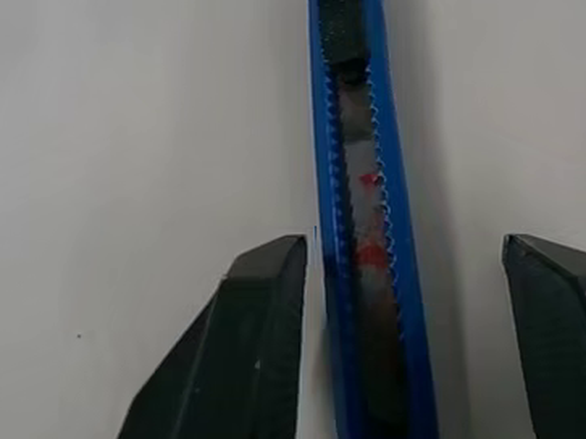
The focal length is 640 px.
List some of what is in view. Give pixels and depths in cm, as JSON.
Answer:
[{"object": "blue cutter", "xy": [364, 233], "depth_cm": 11.1}]

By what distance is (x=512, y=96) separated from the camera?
0.12 metres

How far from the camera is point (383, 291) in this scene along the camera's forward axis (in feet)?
0.34

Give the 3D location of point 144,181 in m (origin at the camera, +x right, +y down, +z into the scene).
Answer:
(-0.032, -0.008, 0.145)

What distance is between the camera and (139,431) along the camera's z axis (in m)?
0.07

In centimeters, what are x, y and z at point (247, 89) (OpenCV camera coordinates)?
(-1.0, -2.9, 14.6)

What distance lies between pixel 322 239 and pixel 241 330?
0.144 ft

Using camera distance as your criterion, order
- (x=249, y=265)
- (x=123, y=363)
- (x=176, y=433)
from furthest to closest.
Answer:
(x=123, y=363)
(x=249, y=265)
(x=176, y=433)

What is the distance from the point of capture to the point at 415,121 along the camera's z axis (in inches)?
4.98

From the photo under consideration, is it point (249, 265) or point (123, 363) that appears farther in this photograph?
point (123, 363)

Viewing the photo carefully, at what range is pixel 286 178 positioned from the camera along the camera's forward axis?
0.427 ft

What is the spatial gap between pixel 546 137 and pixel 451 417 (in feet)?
0.18

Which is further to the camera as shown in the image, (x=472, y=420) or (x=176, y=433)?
(x=472, y=420)

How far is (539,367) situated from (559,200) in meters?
0.03

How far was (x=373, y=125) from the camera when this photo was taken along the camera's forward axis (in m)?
0.12

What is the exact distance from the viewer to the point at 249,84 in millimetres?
147

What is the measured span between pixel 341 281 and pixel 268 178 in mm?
33

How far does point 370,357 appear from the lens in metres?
0.10
